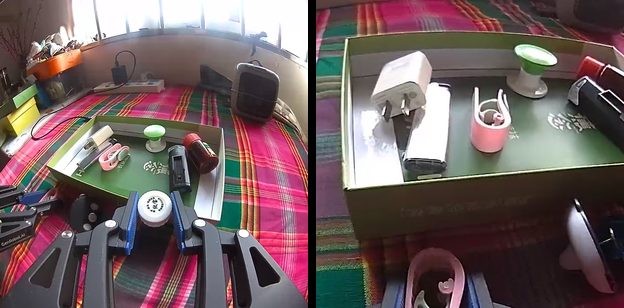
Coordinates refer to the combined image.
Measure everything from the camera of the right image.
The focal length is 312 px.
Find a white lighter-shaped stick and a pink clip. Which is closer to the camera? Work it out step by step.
White lighter-shaped stick: at (429, 130), depth ≈ 17.4 cm
Pink clip: at (433, 301), depth ≈ 11.9 cm
Depths: 11.9 < 17.4
Closer to the camera: pink clip
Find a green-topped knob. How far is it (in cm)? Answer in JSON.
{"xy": [532, 69], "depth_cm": 20.7}
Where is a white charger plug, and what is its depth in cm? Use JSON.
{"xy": [400, 80], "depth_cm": 17.6}
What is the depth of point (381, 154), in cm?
17.3
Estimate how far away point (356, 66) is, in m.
0.22
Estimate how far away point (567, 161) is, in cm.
18.3
